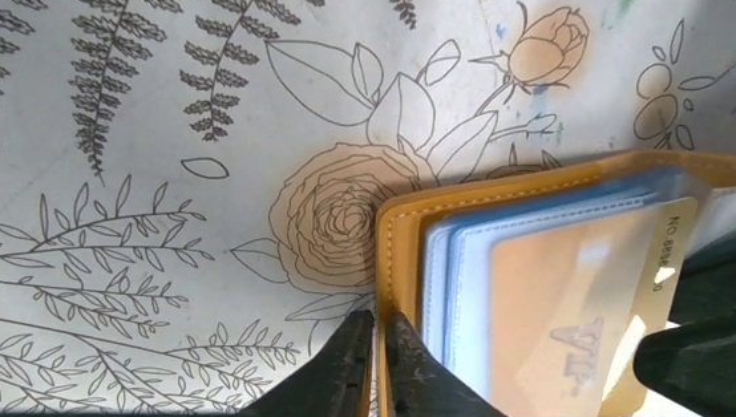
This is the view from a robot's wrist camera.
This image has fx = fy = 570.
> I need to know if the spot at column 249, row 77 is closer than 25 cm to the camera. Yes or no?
Yes.
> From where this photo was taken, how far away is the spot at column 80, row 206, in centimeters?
11.4
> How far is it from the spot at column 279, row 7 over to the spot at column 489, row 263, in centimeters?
7.4
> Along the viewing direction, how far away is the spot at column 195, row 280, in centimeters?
12.9
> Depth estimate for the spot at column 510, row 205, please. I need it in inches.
5.3
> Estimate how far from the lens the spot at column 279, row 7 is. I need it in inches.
4.2
